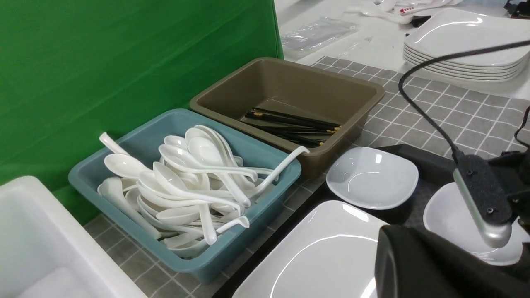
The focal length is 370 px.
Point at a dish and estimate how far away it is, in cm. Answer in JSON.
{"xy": [372, 176], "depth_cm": 60.7}
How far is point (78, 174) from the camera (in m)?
0.57
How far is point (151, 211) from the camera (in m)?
0.53
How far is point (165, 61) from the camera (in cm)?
64.5
